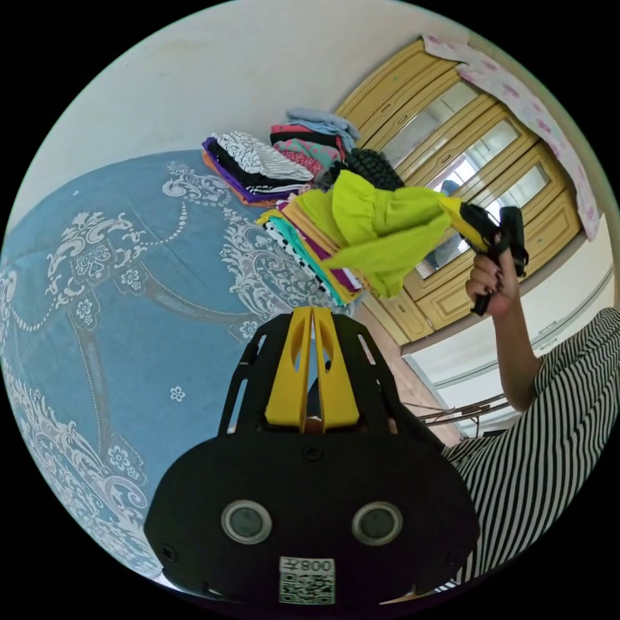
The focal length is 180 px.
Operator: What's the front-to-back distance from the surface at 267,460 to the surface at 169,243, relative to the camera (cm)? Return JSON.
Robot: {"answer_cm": 32.0}
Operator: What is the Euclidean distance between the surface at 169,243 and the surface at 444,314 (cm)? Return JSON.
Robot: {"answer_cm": 193.2}
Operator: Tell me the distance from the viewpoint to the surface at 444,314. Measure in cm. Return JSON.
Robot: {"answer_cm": 143.1}
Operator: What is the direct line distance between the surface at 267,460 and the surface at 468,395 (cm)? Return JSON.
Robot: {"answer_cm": 294.0}
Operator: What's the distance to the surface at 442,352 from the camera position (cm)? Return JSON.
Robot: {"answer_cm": 161.8}
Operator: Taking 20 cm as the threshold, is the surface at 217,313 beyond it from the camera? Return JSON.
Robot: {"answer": true}
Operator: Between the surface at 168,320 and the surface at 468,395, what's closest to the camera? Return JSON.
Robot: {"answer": "surface at 168,320"}
